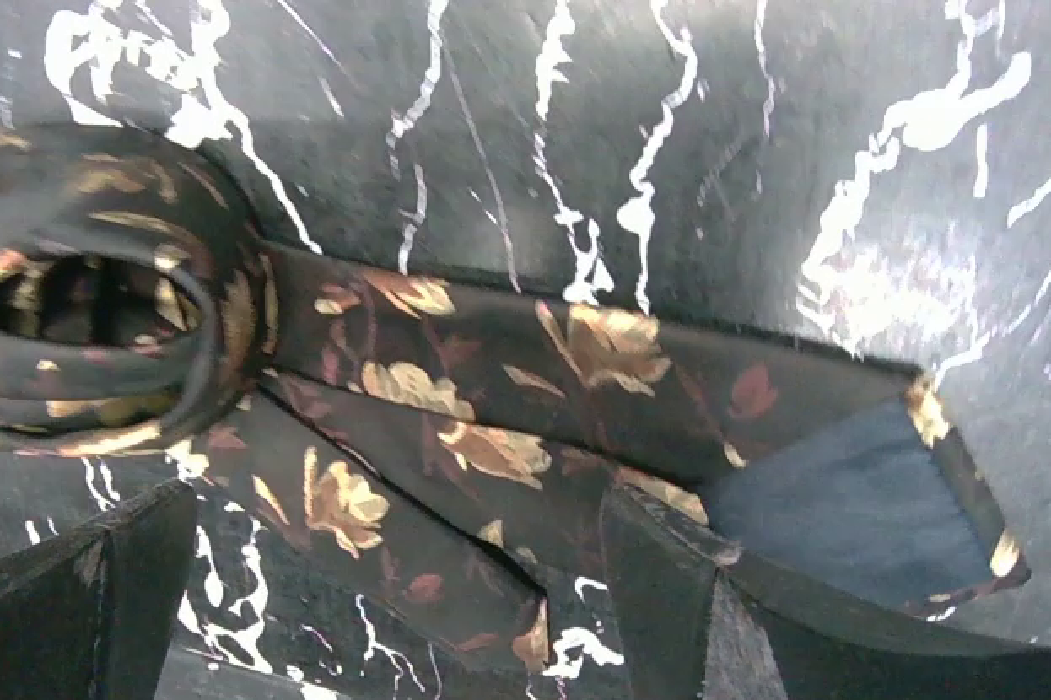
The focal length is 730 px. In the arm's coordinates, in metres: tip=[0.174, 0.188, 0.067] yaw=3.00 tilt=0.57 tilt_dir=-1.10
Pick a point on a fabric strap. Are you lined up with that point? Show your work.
Fabric strap: at (419, 414)
Spot straight below the gripper: (464, 409)
Gap right in the picture ≈ -0.013 m
Gap up in the picture ≈ -0.003 m
Picture right, in the arm's axes = (cos(yaw), sin(yaw)) = (cos(3.00), sin(3.00)) = (-0.990, 0.141)
Picture up, in the arm's axes = (-sin(yaw), cos(yaw)) = (-0.141, -0.990)
Move = gap right × picture right + gap up × picture up = -0.013 × (-0.990, 0.141) + (-0.003) × (-0.141, -0.990) = (0.013, 0.001) m
Goal = tip + move = (0.174, 0.188) + (0.013, 0.001) = (0.187, 0.189) m
Length of the move = √(0.013² + 0.001²) = 0.013 m
Lined up (within 0.02 m)? 0.013 < 0.02, so yes
